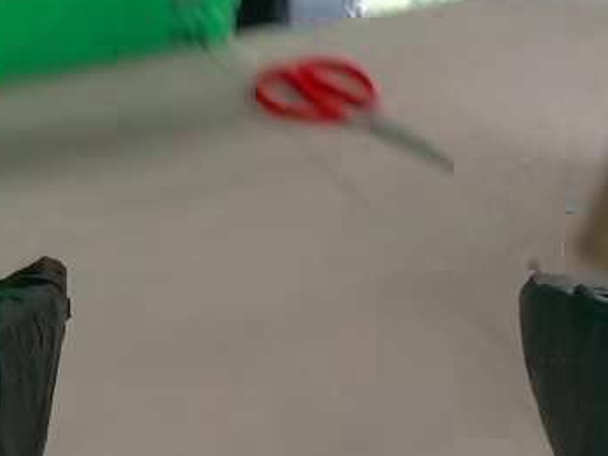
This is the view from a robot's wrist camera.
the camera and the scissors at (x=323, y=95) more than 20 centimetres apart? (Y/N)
Y
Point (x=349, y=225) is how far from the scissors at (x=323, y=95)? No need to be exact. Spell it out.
fifteen centimetres
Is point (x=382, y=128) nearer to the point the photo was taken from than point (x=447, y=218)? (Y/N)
N
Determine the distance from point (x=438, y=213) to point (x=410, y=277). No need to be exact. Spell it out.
six centimetres
